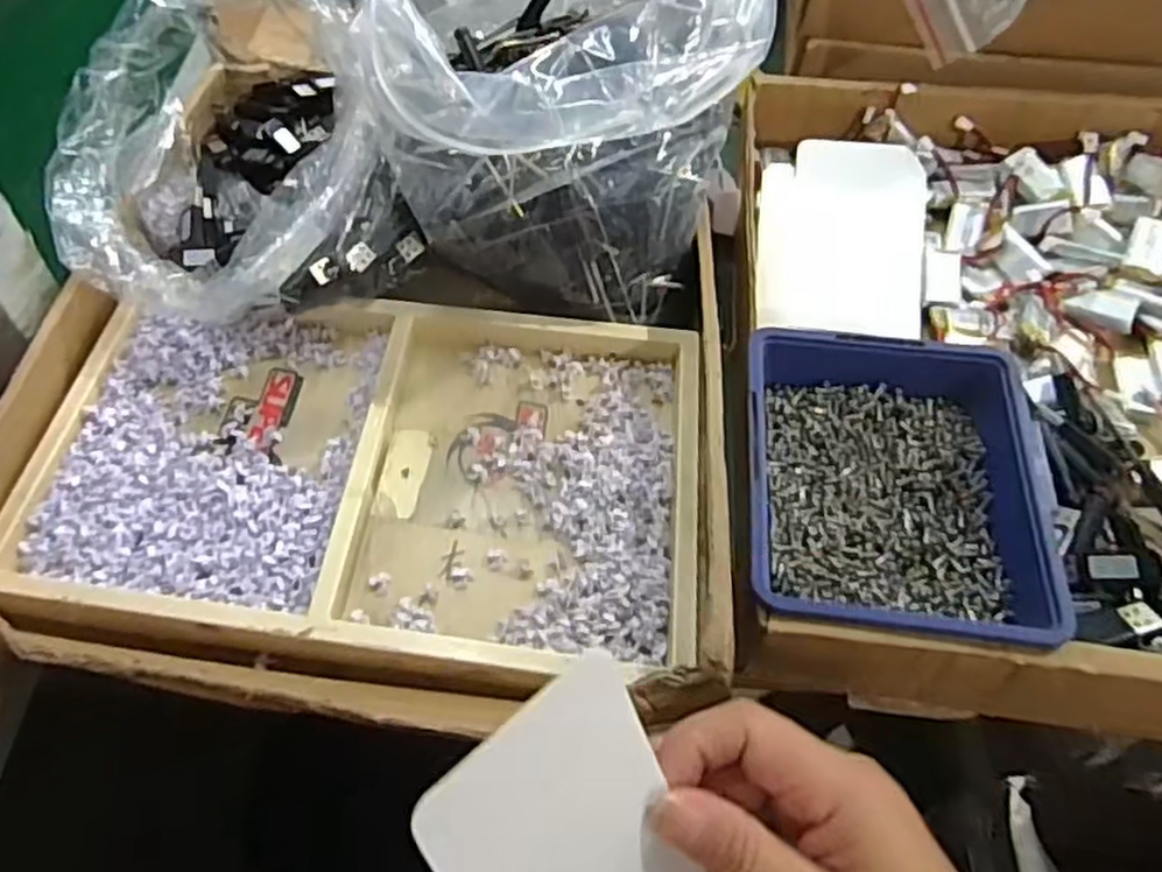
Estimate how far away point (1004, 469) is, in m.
0.354
